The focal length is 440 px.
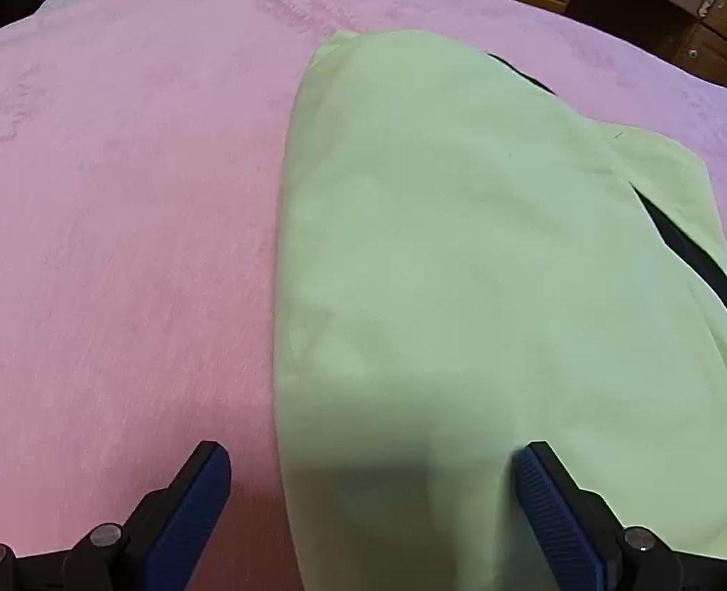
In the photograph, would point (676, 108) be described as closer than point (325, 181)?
No

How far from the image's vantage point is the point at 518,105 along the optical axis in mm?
204

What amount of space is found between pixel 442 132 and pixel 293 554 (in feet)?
0.593

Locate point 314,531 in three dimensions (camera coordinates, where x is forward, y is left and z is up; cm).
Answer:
(11.2, 1.4, -6.7)

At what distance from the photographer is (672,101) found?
0.374m

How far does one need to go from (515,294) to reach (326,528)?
0.100 metres

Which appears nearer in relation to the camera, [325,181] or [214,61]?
[325,181]

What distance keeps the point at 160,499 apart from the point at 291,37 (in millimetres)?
313

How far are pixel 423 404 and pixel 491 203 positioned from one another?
0.292ft

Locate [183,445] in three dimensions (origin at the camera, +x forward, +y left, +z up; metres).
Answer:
(0.149, 0.069, -0.056)

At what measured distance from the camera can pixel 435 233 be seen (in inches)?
6.17

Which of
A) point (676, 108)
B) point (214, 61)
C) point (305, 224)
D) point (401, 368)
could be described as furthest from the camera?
point (676, 108)

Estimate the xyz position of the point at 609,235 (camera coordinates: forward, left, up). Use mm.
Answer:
(175, -111, 29)

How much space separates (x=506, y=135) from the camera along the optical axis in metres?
0.189

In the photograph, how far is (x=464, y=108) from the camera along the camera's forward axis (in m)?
0.192

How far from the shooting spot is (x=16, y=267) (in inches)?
6.63

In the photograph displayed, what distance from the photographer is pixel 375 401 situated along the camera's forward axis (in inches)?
4.80

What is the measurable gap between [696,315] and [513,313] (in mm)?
111

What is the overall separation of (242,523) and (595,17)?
1549mm

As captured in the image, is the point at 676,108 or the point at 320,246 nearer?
the point at 320,246

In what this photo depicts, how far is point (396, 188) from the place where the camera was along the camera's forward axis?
0.544 feet

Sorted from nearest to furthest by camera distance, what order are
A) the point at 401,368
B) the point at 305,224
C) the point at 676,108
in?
the point at 401,368 < the point at 305,224 < the point at 676,108

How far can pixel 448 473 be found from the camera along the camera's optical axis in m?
0.112
